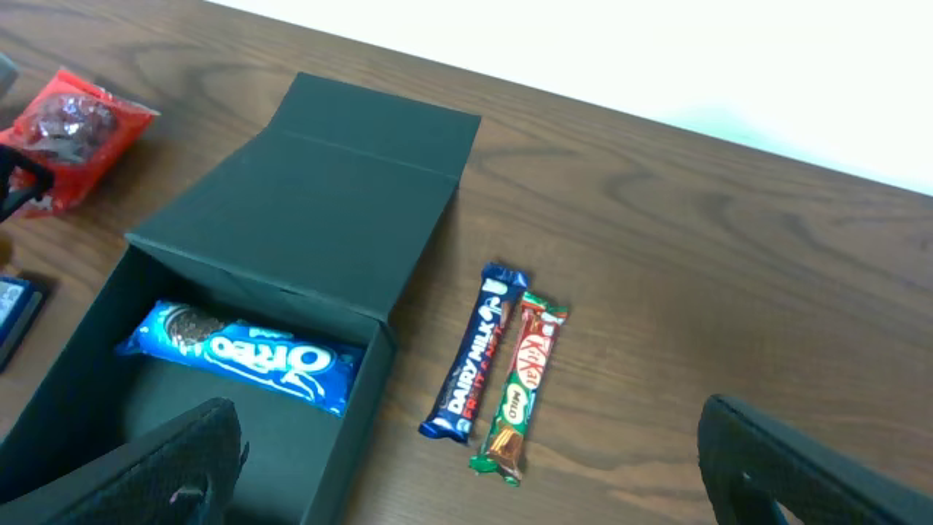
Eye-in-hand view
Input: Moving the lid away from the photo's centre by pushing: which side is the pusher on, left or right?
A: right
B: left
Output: A
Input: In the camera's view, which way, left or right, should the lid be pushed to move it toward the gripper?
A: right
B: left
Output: A
